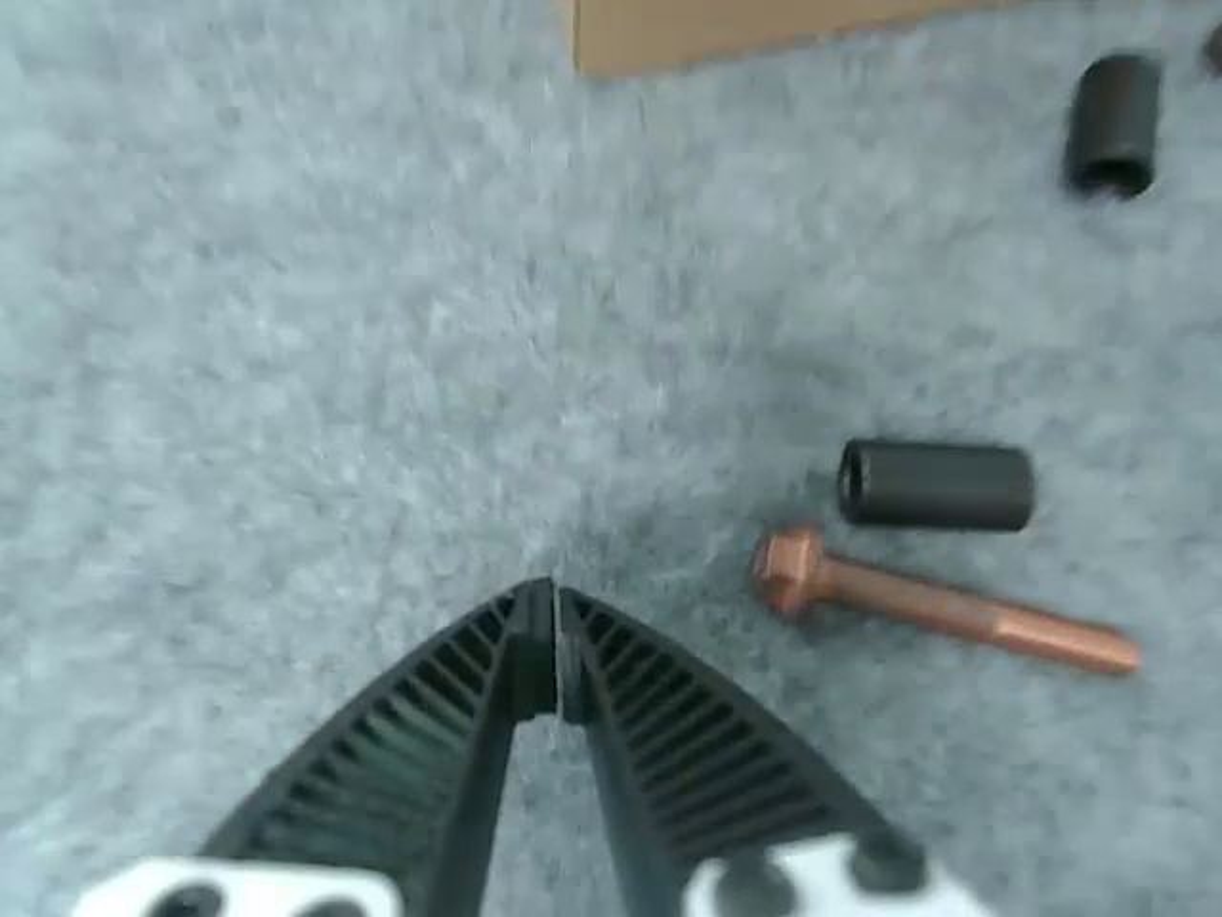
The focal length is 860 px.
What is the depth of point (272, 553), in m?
0.17
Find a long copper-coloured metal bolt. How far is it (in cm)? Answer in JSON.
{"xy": [795, 572], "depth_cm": 15.9}
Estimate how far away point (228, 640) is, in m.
0.17
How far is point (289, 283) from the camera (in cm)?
19.4
